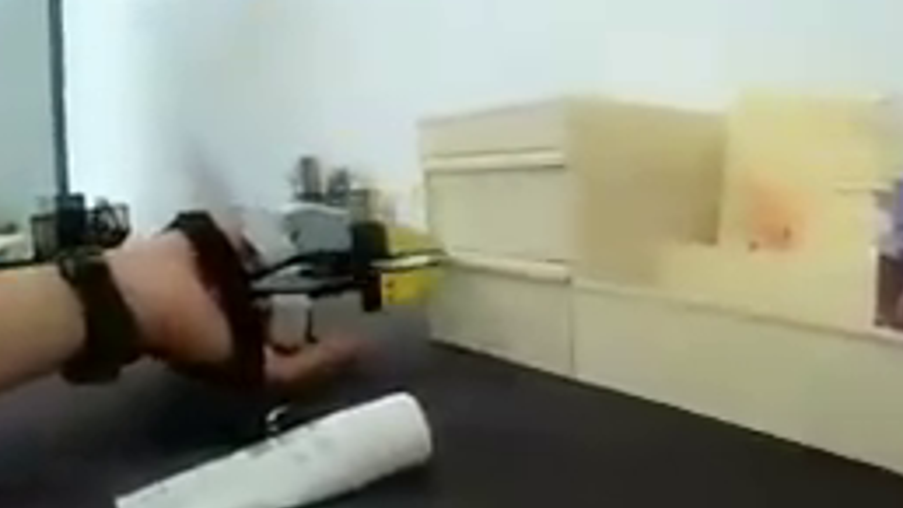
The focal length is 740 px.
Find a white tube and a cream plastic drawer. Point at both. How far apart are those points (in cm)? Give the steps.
White tube: pixel (330, 457), depth ~ 25.6 cm
Cream plastic drawer: pixel (495, 208), depth ~ 41.4 cm
Difference across the image ~ 14.8 cm
Depth difference = 41.4 - 25.6 = 15.8 cm
Straight-line distance = sqrt(difference across the image**2 + depth difference**2) = sqrt(14.8**2 + 15.8**2) = 21.6 cm
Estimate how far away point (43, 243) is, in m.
1.44
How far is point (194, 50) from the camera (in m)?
1.31
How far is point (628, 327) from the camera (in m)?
0.34
